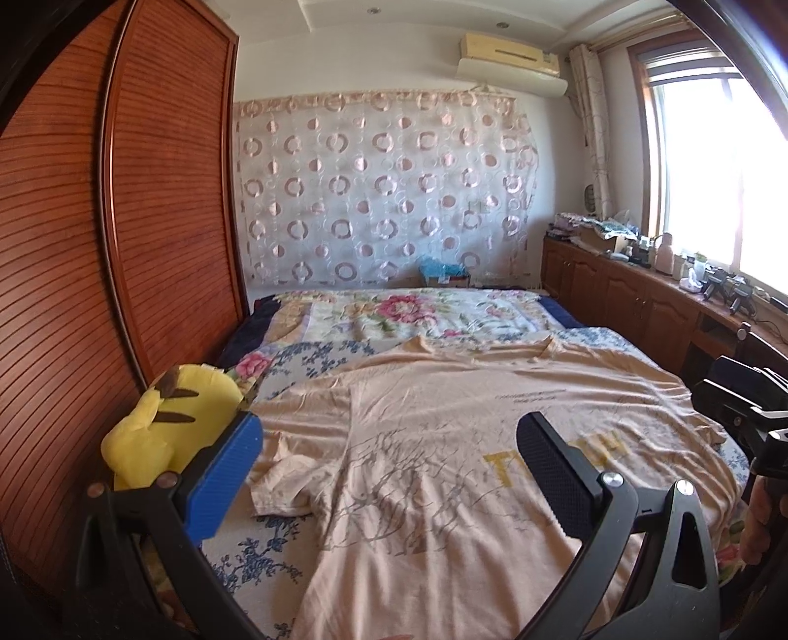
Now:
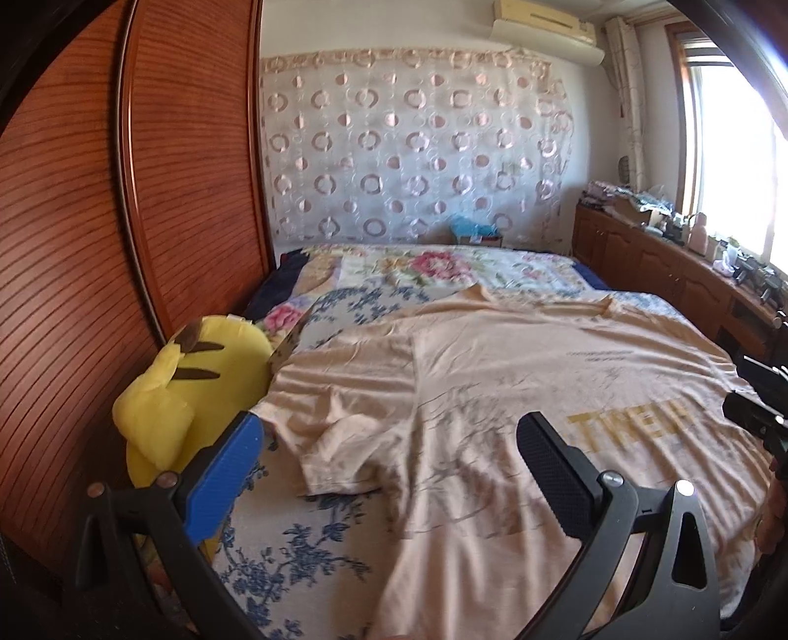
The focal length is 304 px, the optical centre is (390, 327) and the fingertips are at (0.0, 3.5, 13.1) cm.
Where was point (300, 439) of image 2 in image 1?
[252, 473]
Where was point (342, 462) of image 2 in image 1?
[281, 491]
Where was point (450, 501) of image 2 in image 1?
[365, 525]
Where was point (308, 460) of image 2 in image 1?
[256, 489]
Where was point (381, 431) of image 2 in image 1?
[315, 468]
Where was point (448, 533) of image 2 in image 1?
[361, 550]
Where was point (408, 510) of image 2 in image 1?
[329, 529]
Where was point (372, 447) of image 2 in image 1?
[305, 481]
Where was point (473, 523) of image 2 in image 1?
[384, 543]
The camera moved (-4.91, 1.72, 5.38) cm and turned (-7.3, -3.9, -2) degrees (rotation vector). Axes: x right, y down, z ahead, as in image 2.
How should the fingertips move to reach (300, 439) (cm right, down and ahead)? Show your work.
In image 1: (252, 473)
Lens distortion: too large to triangulate
Depth ≈ 22.2 cm
Right of the camera ≈ -7.2 cm
Down from the camera ≈ 8.9 cm
Offset = (right, down, depth) - fingertips = (-7.2, 8.9, 22.2) - (0.0, 3.5, 13.1) = (-7.2, 5.4, 9.1) cm
Between the fingers? no
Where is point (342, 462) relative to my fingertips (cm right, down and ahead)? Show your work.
In image 1: (281, 491)
Lens distortion: too large to triangulate
Depth ≈ 18.7 cm
Right of the camera ≈ -3.2 cm
Down from the camera ≈ 9.0 cm
Offset = (right, down, depth) - fingertips = (-3.2, 9.0, 18.7) - (0.0, 3.5, 13.1) = (-3.2, 5.5, 5.6) cm
Between the fingers? no
